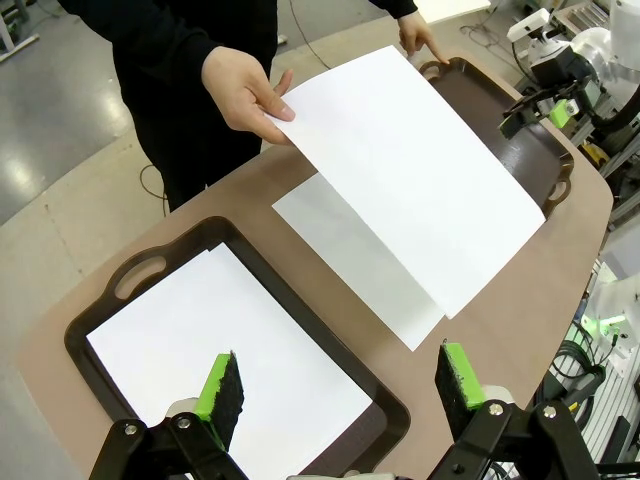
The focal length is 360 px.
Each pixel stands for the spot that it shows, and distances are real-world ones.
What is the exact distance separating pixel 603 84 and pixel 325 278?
1.636 ft

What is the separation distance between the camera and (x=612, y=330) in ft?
2.312

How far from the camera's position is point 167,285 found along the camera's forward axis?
1.500ft

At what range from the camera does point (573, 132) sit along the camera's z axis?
216.2 centimetres

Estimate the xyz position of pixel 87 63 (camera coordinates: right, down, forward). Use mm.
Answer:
(-1522, -1247, 1704)

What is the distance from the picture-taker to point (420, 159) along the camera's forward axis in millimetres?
389

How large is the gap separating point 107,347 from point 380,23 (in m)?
2.767

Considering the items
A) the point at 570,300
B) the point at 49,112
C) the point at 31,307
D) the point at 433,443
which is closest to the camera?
the point at 433,443

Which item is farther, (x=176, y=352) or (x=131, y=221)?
(x=131, y=221)

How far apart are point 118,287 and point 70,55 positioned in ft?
7.863

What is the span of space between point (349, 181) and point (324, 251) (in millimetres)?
174

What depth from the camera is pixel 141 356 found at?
416 mm

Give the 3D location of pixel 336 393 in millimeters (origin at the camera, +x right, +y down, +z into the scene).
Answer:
(14, 175, 446)

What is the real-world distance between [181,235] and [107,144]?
57.97 inches

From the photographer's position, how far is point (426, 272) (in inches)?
14.07

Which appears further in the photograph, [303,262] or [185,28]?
[303,262]

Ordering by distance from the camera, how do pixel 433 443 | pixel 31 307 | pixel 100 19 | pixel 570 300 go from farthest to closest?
pixel 31 307 → pixel 570 300 → pixel 433 443 → pixel 100 19

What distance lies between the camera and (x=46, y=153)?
143.5cm

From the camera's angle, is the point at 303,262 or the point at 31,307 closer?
the point at 303,262

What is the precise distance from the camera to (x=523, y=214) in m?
0.405

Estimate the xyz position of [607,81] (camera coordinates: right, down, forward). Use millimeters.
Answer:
(401, -252, 354)

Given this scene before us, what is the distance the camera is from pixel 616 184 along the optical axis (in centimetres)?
177.8

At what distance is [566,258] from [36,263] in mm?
1885
